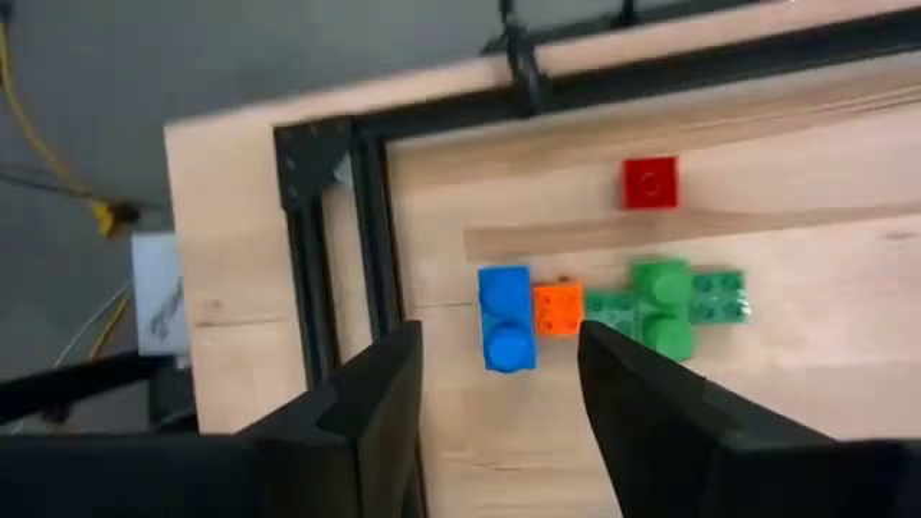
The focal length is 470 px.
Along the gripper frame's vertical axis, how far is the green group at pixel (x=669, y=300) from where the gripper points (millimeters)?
down: 60 mm

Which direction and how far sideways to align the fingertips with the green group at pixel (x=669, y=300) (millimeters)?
right: 113 mm

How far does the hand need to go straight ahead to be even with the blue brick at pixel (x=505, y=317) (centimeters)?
around 15.5 cm

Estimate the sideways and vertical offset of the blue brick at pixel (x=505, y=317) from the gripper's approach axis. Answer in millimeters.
right: 14 mm and down: 70 mm

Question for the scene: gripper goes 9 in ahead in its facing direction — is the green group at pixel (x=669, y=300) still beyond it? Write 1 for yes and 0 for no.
0

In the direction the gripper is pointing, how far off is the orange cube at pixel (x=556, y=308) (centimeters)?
around 18.1 cm

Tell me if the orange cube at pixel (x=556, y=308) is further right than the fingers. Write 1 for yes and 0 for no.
1

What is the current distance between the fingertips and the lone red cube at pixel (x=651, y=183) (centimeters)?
around 21.8 cm

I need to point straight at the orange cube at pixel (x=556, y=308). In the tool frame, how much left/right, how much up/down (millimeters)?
right: 50 mm and down: 77 mm

